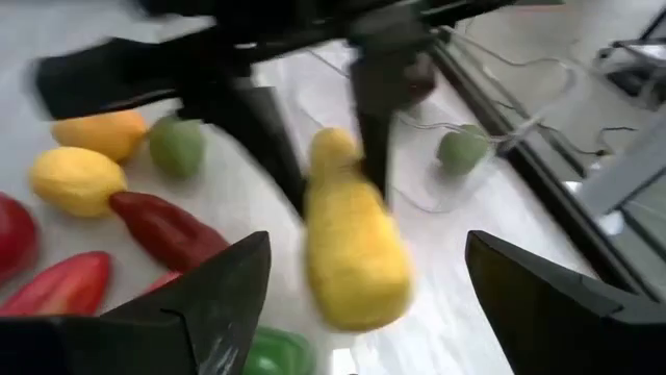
Check: pixel 310,195 nearer than 300 mm to camera? Write 1 for yes and 0 for no. Answer: 1
Estimate depth: pixel 7,24. (Unit: mm) Answer: Approx. 431 mm.
Say the depth of pixel 504,300. (Unit: mm) Answer: Approx. 85 mm.
Looking at this photo, what's the depth of pixel 548,93? (Unit: mm) Answer: Approx. 2225 mm.
